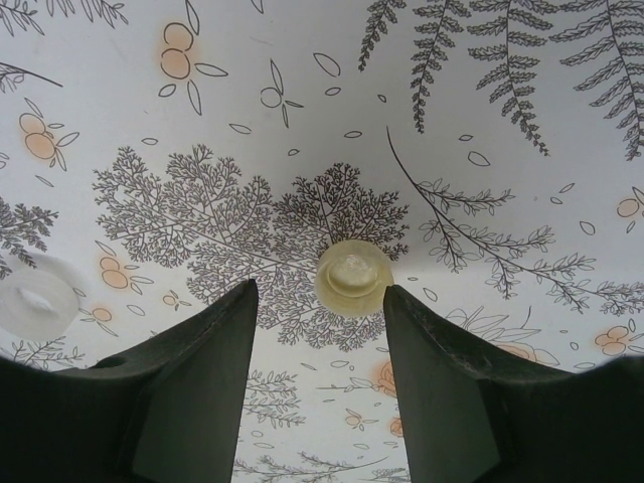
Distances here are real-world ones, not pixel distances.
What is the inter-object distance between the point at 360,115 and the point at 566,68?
0.06m

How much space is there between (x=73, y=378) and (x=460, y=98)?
0.12 meters

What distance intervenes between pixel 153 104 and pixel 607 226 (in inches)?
6.59

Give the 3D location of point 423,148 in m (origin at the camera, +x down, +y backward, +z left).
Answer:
(-0.031, -0.134, -0.034)

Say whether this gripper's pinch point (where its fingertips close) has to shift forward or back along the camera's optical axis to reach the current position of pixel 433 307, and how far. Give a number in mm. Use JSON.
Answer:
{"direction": "forward", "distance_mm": 20}

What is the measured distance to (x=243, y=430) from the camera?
221mm

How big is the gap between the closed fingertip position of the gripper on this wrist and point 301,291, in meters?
0.02

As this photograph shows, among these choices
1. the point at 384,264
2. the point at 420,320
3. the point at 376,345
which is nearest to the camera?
the point at 420,320

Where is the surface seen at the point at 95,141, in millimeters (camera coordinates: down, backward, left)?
(-35, -139, 81)

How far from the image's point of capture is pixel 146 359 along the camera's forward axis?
75 millimetres

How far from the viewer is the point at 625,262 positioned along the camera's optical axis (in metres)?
0.15

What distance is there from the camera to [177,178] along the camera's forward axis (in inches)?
5.71

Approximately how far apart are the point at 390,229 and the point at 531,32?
0.250 ft

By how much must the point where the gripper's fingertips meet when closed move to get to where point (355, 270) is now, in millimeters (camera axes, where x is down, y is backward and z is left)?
(-7, -5, -14)

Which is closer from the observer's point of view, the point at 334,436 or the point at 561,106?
the point at 561,106

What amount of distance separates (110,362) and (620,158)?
0.16m

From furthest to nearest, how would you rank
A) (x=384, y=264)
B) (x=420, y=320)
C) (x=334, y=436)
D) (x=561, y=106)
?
(x=334, y=436) → (x=384, y=264) → (x=561, y=106) → (x=420, y=320)

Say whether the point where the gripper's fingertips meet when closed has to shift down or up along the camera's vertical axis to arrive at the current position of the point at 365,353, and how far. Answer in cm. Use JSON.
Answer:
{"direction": "down", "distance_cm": 3.4}

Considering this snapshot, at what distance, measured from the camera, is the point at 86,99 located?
132 millimetres

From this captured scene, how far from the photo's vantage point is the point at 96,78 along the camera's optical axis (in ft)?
0.42

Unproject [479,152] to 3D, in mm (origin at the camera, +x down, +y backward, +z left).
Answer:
(-30, -134, -53)

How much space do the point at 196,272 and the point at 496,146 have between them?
125mm

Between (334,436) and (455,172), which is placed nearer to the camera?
(455,172)

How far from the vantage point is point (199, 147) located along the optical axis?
0.14 meters

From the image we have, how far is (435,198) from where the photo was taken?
0.14 meters

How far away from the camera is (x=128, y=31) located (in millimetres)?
121

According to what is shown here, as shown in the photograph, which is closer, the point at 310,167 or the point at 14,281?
the point at 310,167
